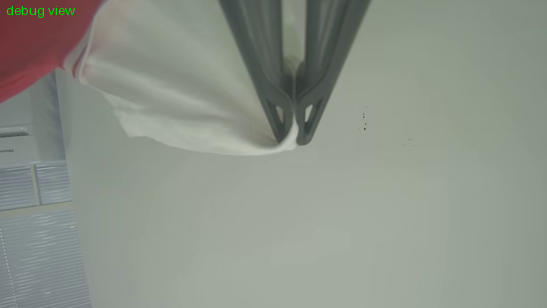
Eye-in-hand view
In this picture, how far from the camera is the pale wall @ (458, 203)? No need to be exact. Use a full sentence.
From the lens, the pale wall @ (458, 203) is about 453 millimeters away.
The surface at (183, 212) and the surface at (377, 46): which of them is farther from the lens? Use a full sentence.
Checking the surface at (183, 212) against the surface at (377, 46), the farther from the camera turns out to be the surface at (183, 212).
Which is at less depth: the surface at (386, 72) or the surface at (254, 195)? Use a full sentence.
Comparing how far the surface at (386, 72) and the surface at (254, 195) are from the camera, the nearer is the surface at (386, 72).
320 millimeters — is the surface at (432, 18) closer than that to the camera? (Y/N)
N
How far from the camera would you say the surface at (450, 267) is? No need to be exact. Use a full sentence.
The camera is separated from the surface at (450, 267) by 461 millimeters.
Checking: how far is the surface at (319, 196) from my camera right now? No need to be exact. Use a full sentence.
The camera is separated from the surface at (319, 196) by 556 millimeters.
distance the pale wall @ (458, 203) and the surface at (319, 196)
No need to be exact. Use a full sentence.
From the pale wall @ (458, 203) to the surface at (319, 196) it is 269 millimeters.
